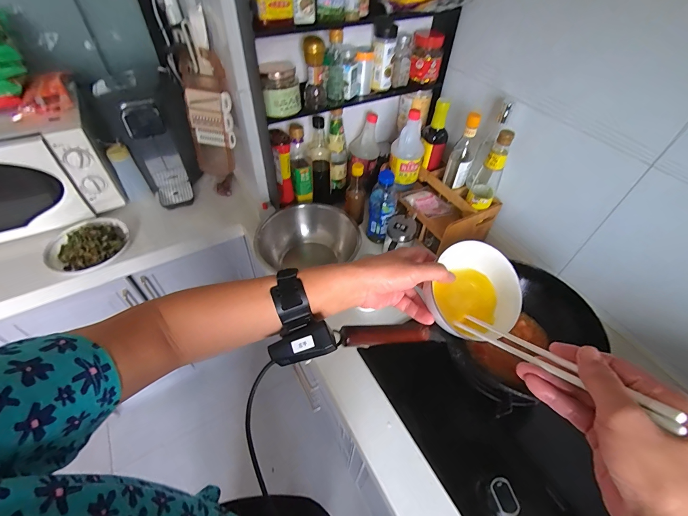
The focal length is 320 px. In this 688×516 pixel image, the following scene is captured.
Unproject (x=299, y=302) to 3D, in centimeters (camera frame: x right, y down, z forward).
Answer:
(-4.8, 4.8, 34.7)

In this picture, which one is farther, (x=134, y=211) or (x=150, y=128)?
(x=134, y=211)

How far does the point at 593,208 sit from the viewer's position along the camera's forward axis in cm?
77.6

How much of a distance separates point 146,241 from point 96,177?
212mm

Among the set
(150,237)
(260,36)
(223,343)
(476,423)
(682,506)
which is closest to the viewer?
(682,506)

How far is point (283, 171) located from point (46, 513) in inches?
28.58

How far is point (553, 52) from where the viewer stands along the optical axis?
2.392ft

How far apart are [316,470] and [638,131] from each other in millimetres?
1438

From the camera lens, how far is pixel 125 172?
0.91 metres

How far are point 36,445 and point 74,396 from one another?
30 millimetres

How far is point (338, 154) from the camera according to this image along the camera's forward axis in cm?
90.8

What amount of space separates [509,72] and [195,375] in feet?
5.17

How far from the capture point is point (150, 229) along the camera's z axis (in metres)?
0.92

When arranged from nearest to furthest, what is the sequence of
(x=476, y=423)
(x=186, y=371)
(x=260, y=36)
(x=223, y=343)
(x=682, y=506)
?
(x=682, y=506) < (x=223, y=343) < (x=260, y=36) < (x=476, y=423) < (x=186, y=371)

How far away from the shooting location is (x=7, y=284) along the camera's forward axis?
919 millimetres

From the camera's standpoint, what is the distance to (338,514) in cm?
114.9

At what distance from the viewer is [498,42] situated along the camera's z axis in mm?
759

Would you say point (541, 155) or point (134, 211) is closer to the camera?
point (541, 155)

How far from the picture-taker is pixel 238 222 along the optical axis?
96.7 cm

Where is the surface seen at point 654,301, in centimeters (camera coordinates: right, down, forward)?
(66.7, 9.3, 69.5)

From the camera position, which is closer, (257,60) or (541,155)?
(257,60)

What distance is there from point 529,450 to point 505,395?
0.24 meters

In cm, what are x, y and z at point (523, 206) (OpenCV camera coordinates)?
(49.3, -14.1, 88.7)
